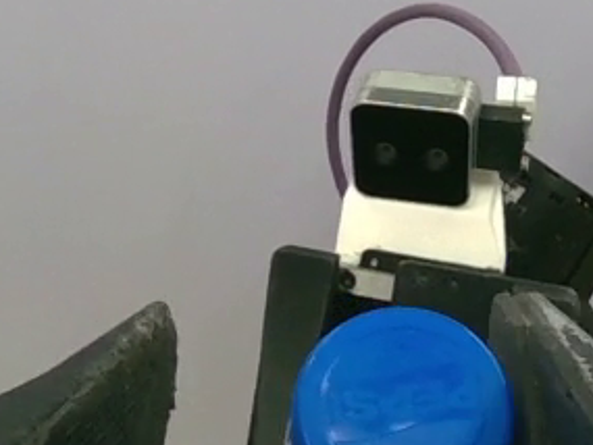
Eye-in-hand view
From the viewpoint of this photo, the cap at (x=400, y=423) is 0.12 meters away.
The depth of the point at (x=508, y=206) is 0.36 meters.
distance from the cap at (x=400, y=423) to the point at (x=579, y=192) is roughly 0.27 meters
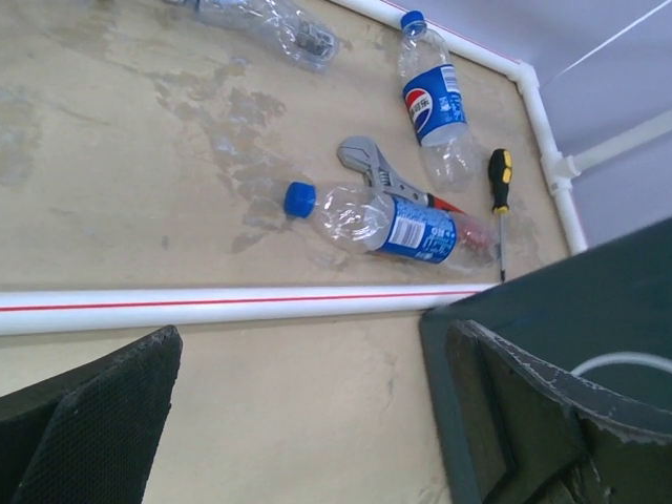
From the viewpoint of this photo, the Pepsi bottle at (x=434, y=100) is 0.53 meters away.
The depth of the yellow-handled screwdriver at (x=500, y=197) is 0.60 meters.
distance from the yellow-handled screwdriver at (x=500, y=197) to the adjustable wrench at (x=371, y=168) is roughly 0.22 meters
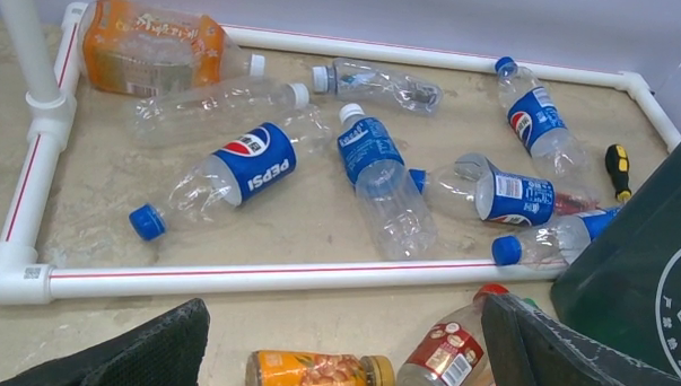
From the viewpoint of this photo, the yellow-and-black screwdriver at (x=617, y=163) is 0.68 meters away.
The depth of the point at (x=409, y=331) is 0.47 meters.
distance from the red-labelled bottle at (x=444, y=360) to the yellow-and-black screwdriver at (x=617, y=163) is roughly 0.46 meters
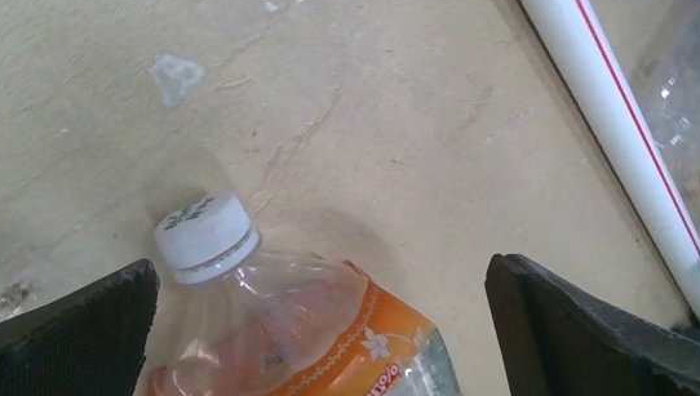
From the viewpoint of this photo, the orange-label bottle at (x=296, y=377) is 0.18 meters away.
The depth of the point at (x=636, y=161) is 0.30 meters.
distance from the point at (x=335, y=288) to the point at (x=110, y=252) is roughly 0.08 meters
